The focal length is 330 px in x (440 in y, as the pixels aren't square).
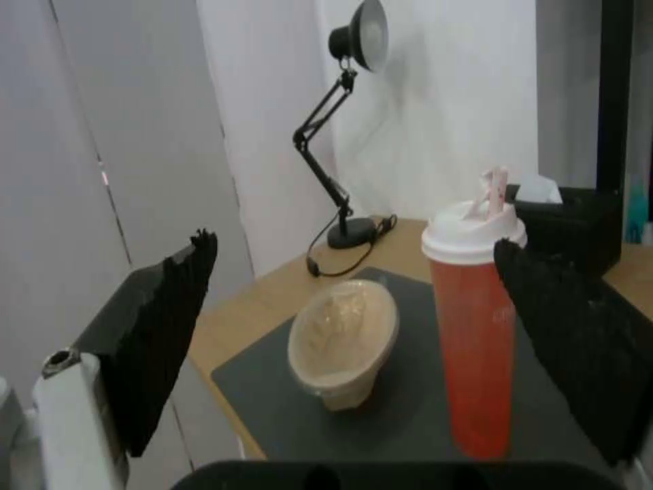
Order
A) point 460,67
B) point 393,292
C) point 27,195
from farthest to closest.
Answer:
point 27,195
point 460,67
point 393,292

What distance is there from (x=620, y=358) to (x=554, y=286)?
0.021 m

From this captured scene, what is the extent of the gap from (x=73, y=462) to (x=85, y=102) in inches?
46.26

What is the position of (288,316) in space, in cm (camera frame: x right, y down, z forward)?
(-7.8, 11.0, 67.4)

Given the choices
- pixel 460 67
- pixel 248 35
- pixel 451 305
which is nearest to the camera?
pixel 451 305

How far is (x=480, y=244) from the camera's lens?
27.2 centimetres

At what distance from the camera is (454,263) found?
0.925 feet

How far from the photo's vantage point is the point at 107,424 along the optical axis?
0.067 metres

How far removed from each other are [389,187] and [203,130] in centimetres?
65.9

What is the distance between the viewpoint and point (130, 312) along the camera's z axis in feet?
0.260

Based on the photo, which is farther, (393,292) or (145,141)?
(145,141)

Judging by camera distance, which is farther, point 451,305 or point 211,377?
point 211,377

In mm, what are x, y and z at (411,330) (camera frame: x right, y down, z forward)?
(140, 107, 547)

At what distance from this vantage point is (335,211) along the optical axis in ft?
4.436

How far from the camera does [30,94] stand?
0.900m

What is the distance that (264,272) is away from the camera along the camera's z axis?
131.5 centimetres

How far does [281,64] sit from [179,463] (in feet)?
3.748

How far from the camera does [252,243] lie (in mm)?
1284

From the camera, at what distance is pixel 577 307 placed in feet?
0.277

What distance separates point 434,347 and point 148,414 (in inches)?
18.73

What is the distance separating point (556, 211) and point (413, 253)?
0.309m

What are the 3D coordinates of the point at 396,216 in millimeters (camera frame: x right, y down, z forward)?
(204, -62, 978)
